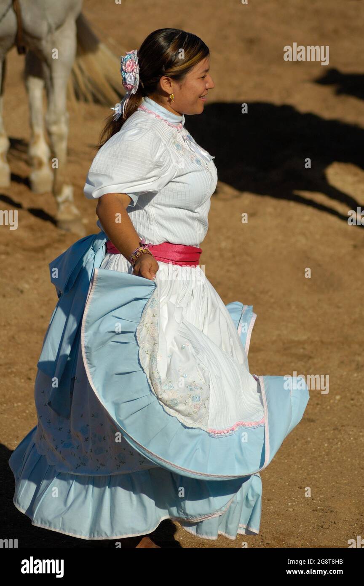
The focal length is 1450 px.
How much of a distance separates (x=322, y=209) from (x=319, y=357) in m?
4.92

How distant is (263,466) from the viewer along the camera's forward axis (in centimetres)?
418

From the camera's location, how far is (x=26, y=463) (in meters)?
4.96

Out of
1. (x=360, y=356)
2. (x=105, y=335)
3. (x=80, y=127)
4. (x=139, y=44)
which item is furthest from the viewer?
(x=139, y=44)

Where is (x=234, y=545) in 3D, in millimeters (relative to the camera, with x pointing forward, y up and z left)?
(5723, -998, -209)

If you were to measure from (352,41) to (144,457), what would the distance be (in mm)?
19467

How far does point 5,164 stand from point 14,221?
765mm

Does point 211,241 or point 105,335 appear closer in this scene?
point 105,335

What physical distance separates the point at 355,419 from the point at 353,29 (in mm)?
16426

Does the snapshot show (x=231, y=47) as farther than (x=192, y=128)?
Yes

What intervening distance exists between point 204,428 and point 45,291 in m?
6.29

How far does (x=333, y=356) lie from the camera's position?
9320mm

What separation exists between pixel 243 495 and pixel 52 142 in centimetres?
751

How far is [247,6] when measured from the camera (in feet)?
81.4

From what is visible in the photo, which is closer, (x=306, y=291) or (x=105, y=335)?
(x=105, y=335)

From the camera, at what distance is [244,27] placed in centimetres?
2336

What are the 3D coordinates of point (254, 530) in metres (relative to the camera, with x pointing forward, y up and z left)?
(4.73, -0.77, -0.24)

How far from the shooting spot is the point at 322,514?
6250 millimetres

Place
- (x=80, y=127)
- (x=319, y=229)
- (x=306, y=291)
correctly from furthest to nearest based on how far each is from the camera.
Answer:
(x=80, y=127), (x=319, y=229), (x=306, y=291)

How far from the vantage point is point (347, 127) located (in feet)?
59.5

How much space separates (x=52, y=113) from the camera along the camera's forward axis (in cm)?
1150

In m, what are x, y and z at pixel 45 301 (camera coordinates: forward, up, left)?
(10.17, -0.06, 0.96)
